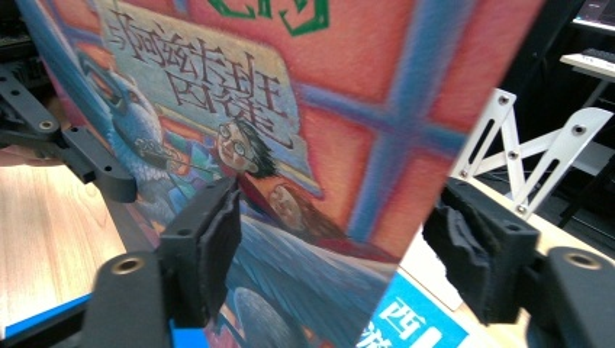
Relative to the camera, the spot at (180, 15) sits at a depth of 7.7 centimeters.
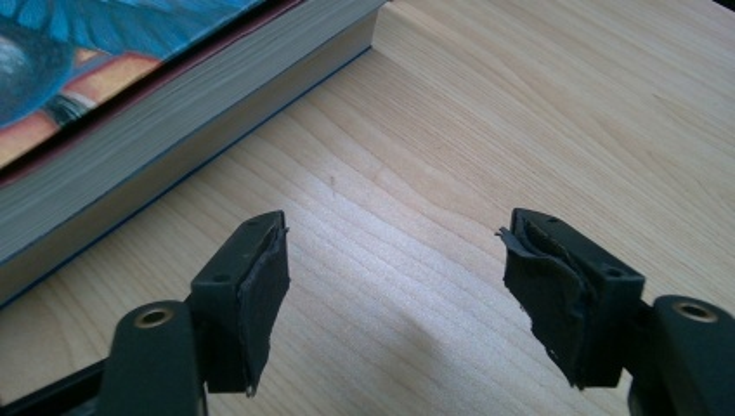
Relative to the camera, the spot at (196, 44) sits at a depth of 9.1 centimeters.
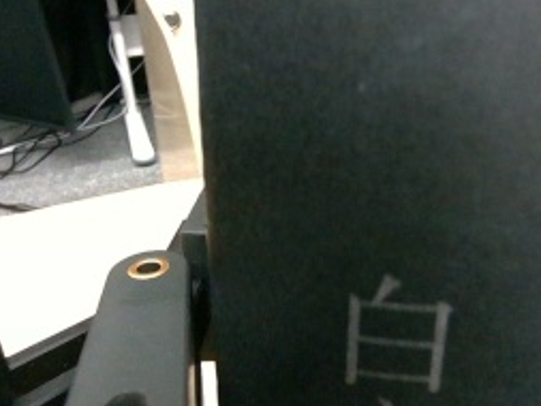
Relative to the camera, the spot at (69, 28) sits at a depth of 160.6 centimeters.
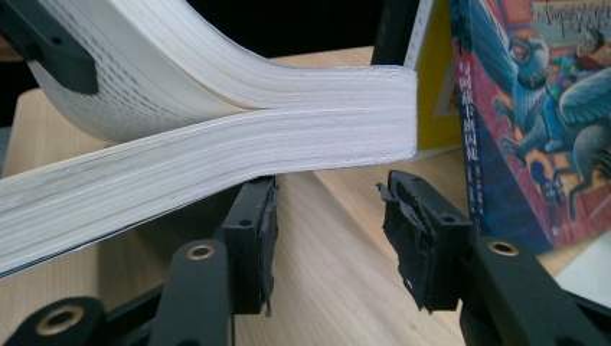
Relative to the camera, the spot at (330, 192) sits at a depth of 28.8 centimeters.
